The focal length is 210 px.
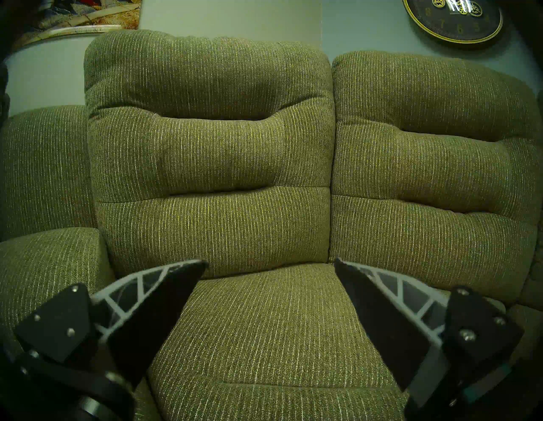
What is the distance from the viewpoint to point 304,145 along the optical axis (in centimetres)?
53.2

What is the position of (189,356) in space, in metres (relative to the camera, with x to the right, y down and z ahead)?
(-0.114, 0.217, 0.268)

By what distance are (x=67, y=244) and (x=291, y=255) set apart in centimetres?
48.0

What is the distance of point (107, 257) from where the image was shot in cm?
36.7

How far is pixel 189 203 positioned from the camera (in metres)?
0.49

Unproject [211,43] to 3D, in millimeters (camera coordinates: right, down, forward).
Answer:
(-146, -418, 476)

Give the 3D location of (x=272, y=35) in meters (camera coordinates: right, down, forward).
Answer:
(0.021, -0.953, 1.040)

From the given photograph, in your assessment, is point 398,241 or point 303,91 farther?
point 303,91

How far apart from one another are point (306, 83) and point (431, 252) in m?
0.55

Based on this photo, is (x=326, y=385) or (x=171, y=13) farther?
(x=171, y=13)

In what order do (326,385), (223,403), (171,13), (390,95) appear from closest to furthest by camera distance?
(223,403), (326,385), (390,95), (171,13)

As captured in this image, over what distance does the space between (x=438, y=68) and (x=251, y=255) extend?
0.71 metres

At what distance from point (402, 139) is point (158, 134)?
2.024 ft

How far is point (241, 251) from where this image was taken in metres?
0.49

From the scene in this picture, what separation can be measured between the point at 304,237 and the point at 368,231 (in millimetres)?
171

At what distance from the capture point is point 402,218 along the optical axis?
1.653ft

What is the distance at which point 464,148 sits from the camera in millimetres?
441

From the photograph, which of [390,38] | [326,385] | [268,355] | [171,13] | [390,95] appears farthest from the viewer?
[390,38]

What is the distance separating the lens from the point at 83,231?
367mm

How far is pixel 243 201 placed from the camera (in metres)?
0.52

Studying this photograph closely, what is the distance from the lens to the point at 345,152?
0.56 m

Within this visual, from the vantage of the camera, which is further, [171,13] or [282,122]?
[171,13]

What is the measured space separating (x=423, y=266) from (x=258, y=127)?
0.54 metres
